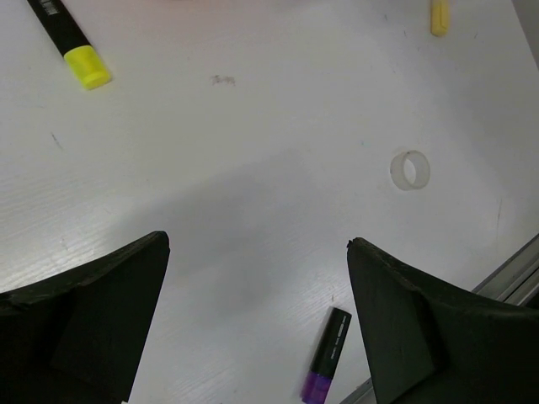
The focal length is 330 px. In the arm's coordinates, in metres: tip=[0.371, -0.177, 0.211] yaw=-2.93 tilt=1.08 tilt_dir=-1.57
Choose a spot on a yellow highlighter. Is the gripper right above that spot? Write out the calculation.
Yellow highlighter: at (72, 44)
Where the gripper would land: (192, 249)
Gap right in the image ≈ -0.119 m
Gap up in the image ≈ 0.181 m
Image right, in the arm's axes = (cos(yaw), sin(yaw)) = (cos(-2.93), sin(-2.93)) = (-0.978, -0.210)
Image up, in the arm's axes = (-sin(yaw), cos(yaw)) = (0.210, -0.978)
Move = gap right × image right + gap up × image up = -0.119 × (-0.978, -0.210) + 0.181 × (0.210, -0.978) = (0.154, -0.152) m
New position = tip + move = (0.371, -0.177) + (0.154, -0.152) = (0.525, -0.329) m
Length of the move = √(0.154² + (-0.152)²) = 0.216 m
Lined up (within 0.02 m)? 0.216 ≥ 0.02, so no
